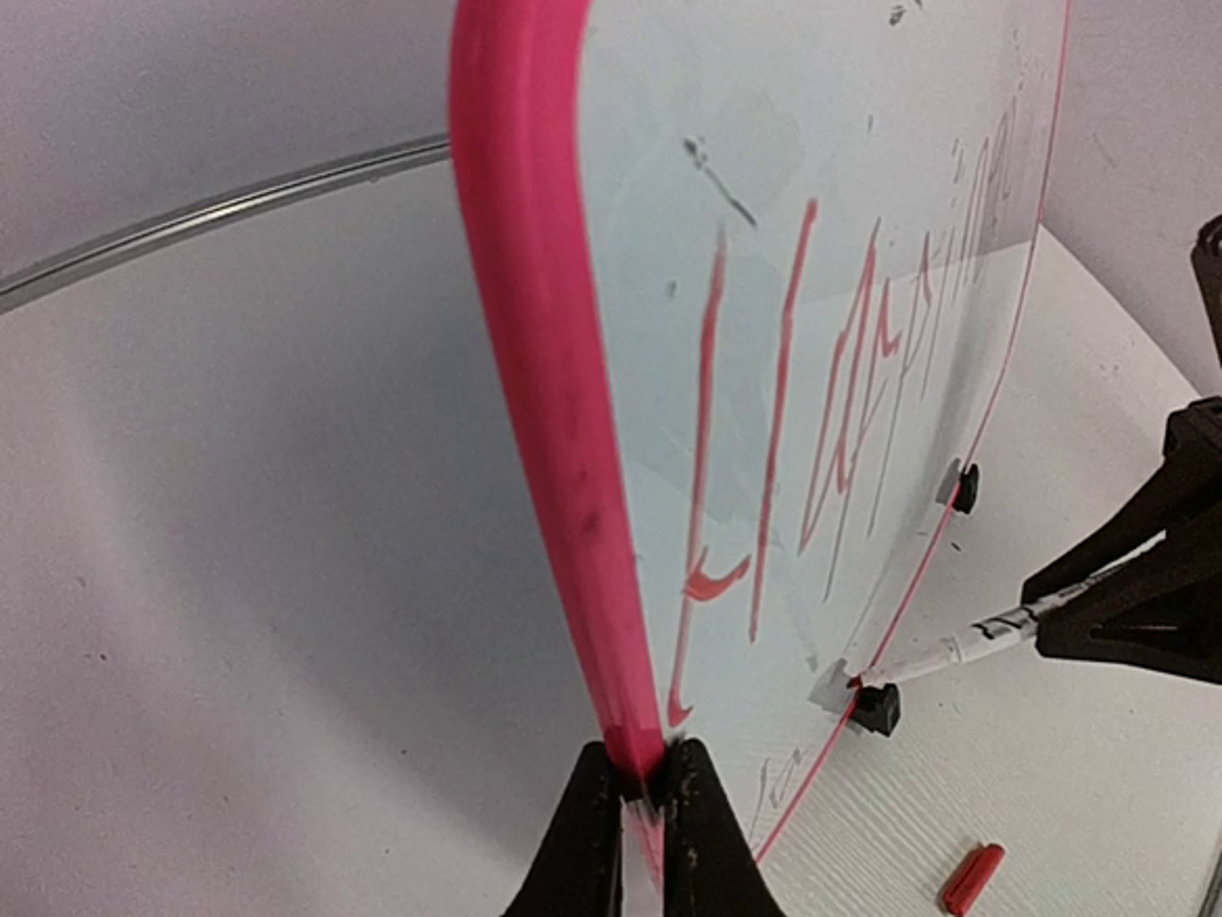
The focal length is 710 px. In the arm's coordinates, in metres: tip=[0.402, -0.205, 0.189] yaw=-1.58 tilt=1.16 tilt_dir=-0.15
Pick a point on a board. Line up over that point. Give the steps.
Board: pixel (755, 138)
Where the gripper would land: (652, 762)
Offset right in the picture ~ -0.014 m (as if seen from straight overhead; perspective puts the point's pixel right of the landing spot)
Offset up in the picture ~ 0.032 m
Picture right, in the arm's axes = (cos(yaw), sin(yaw)) = (cos(-1.58), sin(-1.58)) = (-0.009, -1.000)
Picture up, in the arm's axes = (-sin(yaw), cos(yaw)) = (1.000, -0.009)
Move = offset right * picture right + offset up * picture up = -0.014 * (-0.009, -1.000) + 0.032 * (1.000, -0.009) = (0.032, 0.014) m
Goal = tip + move = (0.402, -0.205) + (0.032, 0.014) = (0.434, -0.191) m
Distance to move = sqrt(0.032**2 + 0.014**2) = 0.035 m
Lined up before moving (within 0.02 m)? 0.035 >= 0.02, so no
